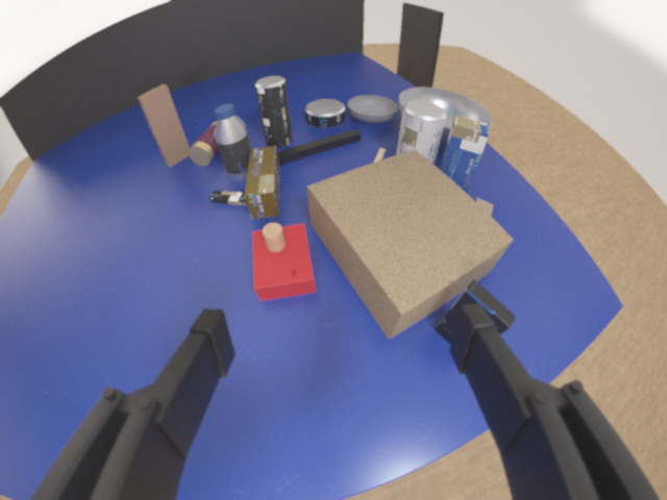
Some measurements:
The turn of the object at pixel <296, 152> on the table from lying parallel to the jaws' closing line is 27 deg.
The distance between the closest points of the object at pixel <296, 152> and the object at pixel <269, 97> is 28 millimeters.
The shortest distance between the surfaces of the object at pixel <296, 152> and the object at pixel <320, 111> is 49 millimeters.
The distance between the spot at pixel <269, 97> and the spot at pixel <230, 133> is 97 millimeters.
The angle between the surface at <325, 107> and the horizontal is 0 deg.
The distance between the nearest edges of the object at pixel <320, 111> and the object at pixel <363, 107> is 7 millimeters.
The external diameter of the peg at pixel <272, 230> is 23 millimeters.
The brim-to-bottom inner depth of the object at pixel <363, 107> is 30 millimeters.
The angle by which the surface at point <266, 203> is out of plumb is 0 deg.
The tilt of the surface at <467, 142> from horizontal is 90 deg.
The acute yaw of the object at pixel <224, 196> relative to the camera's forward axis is 78 deg.
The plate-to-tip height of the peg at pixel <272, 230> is 27 millimeters.
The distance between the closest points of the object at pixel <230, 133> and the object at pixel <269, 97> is 51 millimeters.
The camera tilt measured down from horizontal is 54 deg.
